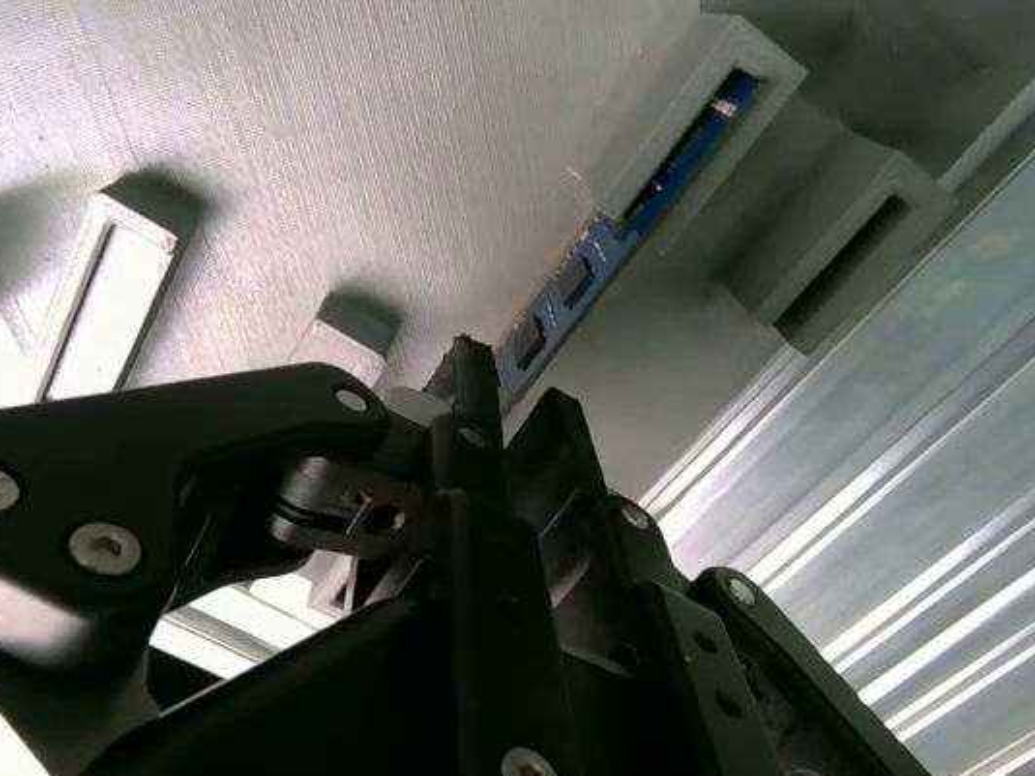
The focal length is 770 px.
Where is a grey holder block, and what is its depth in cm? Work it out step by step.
Pixel: (830, 252)
Endpoints: (790, 202), (889, 286)
Size in the image = √((889 − 790)² + (286 − 202)²) = 130 px
Actual size ≈ 2.4 cm
Depth = focal length × actual size ÷ size in the image = 770 × 2.4 ÷ 130 = 14.2 cm
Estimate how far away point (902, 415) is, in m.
0.182
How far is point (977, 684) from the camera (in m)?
0.228
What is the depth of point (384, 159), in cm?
15.0
